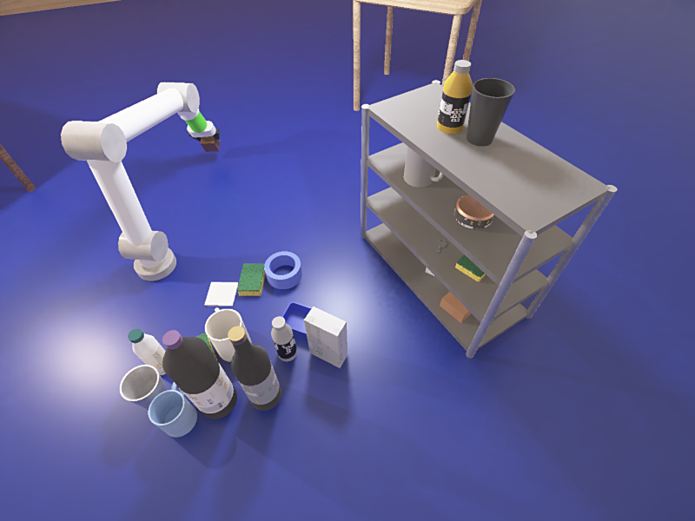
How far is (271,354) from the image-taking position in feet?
3.29

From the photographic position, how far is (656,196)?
4.463 feet

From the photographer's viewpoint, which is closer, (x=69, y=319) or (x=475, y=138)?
(x=475, y=138)

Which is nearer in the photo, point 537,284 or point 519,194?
point 519,194

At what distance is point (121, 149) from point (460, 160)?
0.78 meters

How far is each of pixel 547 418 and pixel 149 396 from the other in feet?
2.92

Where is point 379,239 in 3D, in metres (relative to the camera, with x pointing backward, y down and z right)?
(-1.230, -0.068, 0.101)

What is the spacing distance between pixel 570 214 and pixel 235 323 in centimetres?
79.4

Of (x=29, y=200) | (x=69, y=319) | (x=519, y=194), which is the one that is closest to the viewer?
(x=519, y=194)

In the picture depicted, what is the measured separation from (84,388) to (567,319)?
1.26 m

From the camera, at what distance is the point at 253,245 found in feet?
4.08

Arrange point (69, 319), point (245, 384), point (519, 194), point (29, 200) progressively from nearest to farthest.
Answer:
point (519, 194) → point (245, 384) → point (69, 319) → point (29, 200)

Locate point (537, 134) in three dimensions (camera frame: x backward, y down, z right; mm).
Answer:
(-1616, -528, 792)

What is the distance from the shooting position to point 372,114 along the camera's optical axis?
35.71 inches

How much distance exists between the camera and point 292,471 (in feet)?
2.72

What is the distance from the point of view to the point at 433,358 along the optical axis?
0.99 m

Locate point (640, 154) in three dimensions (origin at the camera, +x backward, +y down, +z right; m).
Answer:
(-1.514, -0.413, 1.147)

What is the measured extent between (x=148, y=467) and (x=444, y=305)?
794mm

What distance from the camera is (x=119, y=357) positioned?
1004mm

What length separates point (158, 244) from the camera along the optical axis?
1107mm

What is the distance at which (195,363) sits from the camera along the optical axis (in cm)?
72.4

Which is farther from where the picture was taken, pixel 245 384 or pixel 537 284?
pixel 537 284

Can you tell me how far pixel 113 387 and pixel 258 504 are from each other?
464mm
